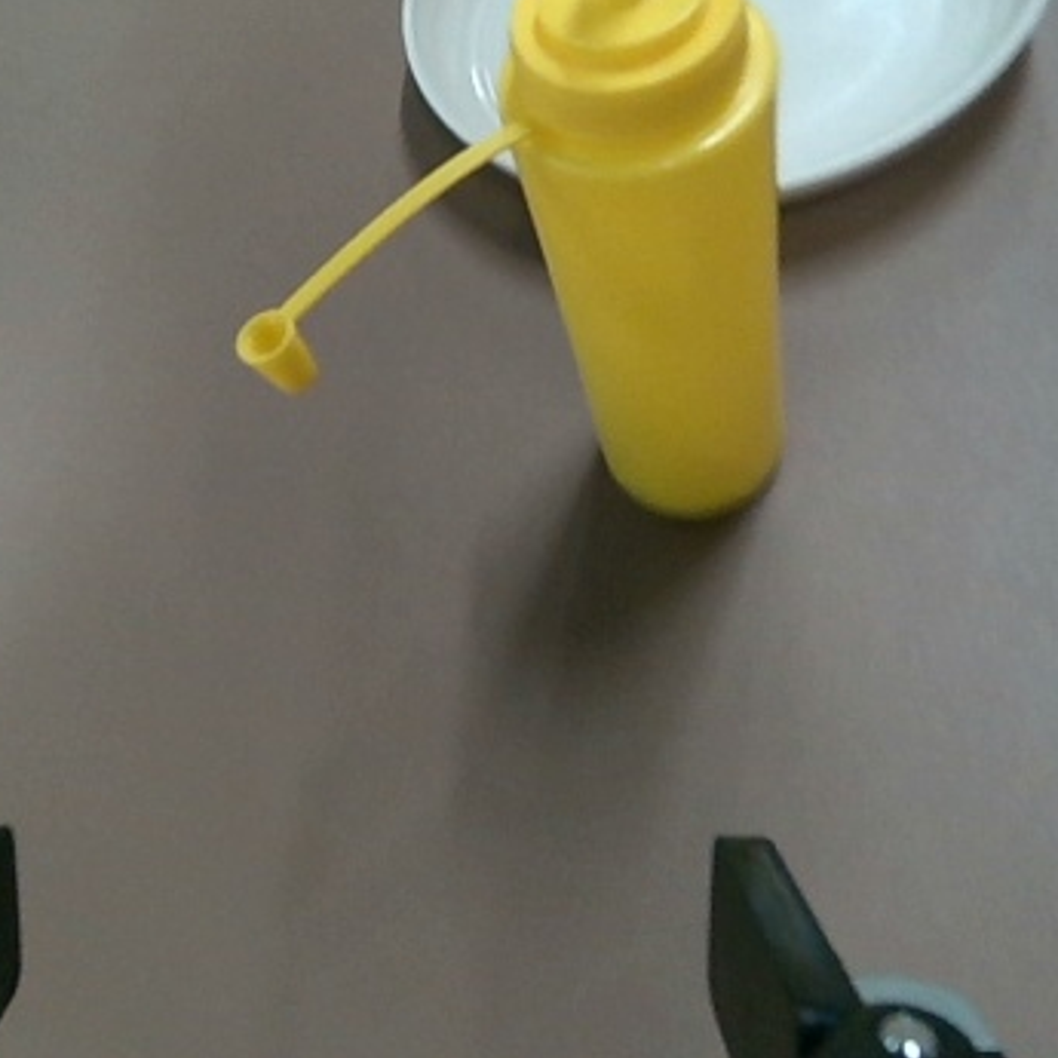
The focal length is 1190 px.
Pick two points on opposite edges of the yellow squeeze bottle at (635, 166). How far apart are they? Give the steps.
True size ≈ 4.2 cm
Edges: (523, 169), (775, 164)
Apparent size = √((775 - 523)² + (169 - 164)²) = 252 px
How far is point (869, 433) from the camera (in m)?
0.302
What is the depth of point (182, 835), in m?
0.297
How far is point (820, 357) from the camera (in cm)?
31.6
